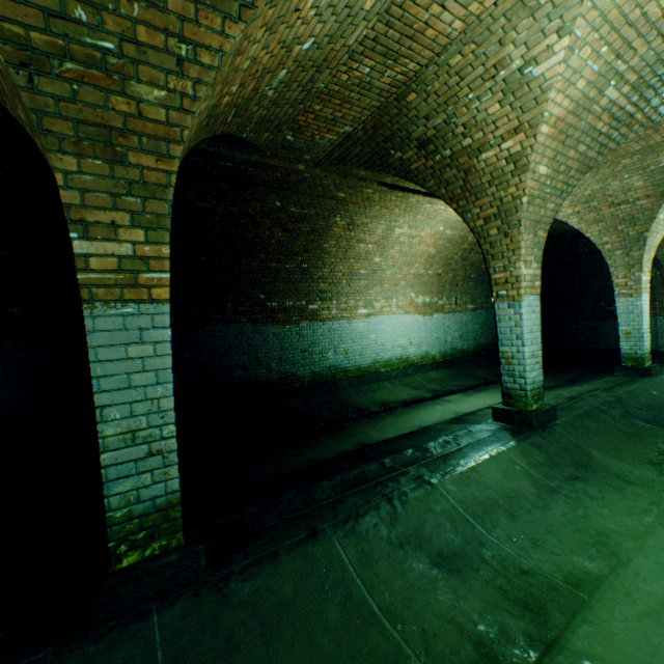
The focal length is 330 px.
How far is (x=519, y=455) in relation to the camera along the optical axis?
3.97 metres

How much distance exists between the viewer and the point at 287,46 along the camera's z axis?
2877 millimetres

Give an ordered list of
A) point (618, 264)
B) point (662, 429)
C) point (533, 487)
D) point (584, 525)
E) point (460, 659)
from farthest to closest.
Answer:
point (618, 264), point (662, 429), point (533, 487), point (584, 525), point (460, 659)

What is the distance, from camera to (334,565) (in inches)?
95.9

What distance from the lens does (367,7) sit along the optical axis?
9.33 ft

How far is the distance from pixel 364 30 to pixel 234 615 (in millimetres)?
4772

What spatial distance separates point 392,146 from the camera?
4.84m

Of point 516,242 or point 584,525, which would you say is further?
point 516,242

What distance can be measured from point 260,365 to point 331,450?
2.95 meters

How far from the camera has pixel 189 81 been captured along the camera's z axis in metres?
2.07

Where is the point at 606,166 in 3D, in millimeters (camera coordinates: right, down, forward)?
(5302, -3197, 6414)

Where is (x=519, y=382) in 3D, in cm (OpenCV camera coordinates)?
(274, 74, 485)

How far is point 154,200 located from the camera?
7.06ft

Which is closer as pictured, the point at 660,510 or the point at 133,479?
the point at 133,479

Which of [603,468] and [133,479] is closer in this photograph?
[133,479]

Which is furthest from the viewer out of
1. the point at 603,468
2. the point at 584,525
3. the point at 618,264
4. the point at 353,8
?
the point at 618,264

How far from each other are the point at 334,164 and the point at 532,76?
2905 millimetres

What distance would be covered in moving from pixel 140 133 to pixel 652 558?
498cm

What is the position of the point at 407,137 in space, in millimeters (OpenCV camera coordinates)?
(1045, -2703, 4613)

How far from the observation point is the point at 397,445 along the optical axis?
17.4ft

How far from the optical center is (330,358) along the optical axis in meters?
8.86

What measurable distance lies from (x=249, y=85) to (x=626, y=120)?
4769 millimetres

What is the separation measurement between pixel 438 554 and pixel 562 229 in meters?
11.8
